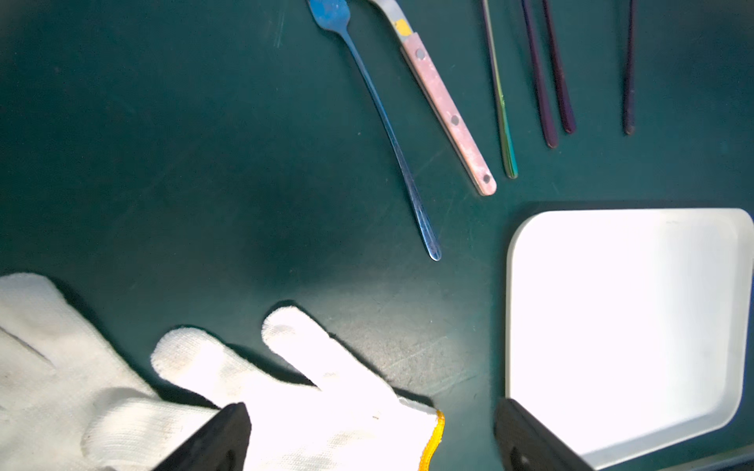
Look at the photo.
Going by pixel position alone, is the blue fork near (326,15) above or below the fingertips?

above

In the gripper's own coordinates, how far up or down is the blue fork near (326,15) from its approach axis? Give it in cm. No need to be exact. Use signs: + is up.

14

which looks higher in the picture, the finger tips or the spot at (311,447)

the finger tips

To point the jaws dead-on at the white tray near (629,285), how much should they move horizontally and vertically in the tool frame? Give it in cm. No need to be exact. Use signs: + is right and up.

[25, -5]

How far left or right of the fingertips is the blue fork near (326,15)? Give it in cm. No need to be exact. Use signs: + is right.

-3

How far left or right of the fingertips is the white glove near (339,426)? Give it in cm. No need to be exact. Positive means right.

-2

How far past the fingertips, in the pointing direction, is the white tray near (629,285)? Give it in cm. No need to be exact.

15

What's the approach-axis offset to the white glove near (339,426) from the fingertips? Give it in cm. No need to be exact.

5

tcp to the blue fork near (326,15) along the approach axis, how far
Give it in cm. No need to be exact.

15

